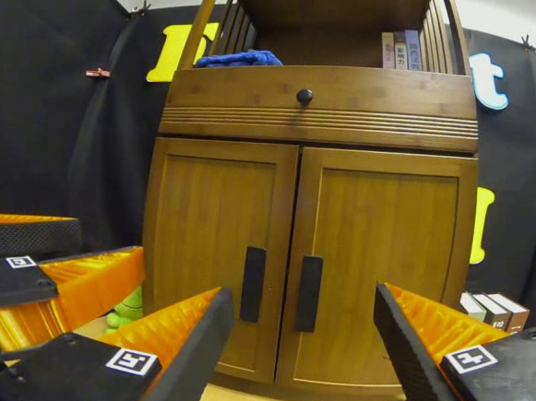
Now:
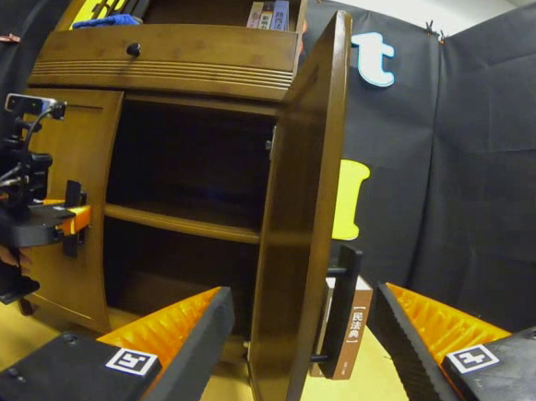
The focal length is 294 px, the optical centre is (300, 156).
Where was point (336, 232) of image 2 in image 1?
[470, 258]
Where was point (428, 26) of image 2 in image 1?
[524, 41]
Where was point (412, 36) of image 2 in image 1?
[514, 53]
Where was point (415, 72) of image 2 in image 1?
[523, 91]
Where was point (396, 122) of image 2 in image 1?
[513, 144]
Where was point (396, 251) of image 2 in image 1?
[515, 269]
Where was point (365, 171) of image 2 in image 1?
[491, 196]
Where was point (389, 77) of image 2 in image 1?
[503, 99]
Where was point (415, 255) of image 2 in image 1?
[531, 272]
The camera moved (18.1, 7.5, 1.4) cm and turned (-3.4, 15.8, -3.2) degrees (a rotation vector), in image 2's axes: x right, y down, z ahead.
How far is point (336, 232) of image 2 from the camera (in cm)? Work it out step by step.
Match in image 1: (470, 258)
Lens distortion: too large to triangulate
Estimated depth ≈ 104.6 cm
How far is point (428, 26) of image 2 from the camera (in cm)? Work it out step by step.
Match in image 1: (524, 41)
Lens distortion: too large to triangulate
Estimated depth ≈ 126.6 cm
